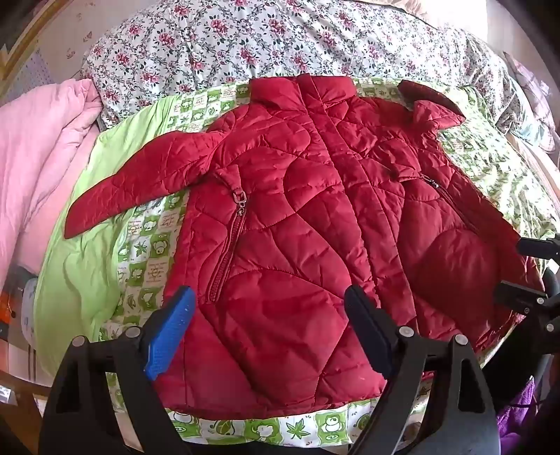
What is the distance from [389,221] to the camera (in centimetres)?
24.5

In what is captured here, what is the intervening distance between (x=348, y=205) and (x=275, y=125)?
0.214 meters

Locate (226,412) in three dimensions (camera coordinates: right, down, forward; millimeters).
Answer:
(-38, 161, 136)

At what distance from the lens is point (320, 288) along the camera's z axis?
0.697 feet

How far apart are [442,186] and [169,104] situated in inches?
25.76

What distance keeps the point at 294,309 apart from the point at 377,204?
0.563 ft

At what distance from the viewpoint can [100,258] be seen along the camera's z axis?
0.980 ft

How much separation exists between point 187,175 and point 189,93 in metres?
0.329

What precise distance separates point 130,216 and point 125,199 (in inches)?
1.41

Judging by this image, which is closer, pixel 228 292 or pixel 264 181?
pixel 228 292

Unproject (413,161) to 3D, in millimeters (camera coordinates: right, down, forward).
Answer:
(241, -115, 295)

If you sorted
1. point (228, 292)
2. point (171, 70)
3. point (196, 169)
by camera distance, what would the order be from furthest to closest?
1. point (171, 70)
2. point (196, 169)
3. point (228, 292)

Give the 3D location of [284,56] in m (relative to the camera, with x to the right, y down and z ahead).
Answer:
(0.036, -0.445, 0.428)

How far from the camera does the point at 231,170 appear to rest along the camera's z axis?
1.030ft

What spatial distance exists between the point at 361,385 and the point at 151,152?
480mm

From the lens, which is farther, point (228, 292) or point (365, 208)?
point (365, 208)

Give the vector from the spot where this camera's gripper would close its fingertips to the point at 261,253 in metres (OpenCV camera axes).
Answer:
(-0.009, -0.008, 0.109)

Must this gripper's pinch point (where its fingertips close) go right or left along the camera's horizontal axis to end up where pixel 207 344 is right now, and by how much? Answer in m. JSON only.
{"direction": "left", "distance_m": 0.056}

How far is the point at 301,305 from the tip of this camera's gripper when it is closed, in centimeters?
8.4

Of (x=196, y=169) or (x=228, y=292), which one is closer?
(x=228, y=292)

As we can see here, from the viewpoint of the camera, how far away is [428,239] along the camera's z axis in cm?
21.8

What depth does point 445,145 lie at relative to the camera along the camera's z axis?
344 millimetres

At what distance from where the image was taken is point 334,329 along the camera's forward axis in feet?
0.594

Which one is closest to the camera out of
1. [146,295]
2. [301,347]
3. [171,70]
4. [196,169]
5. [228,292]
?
[301,347]

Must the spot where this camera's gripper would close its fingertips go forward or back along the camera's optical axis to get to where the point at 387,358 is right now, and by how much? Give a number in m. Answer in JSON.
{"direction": "back", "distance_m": 0.071}

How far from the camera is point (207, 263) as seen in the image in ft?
0.777

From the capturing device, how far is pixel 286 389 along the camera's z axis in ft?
0.482
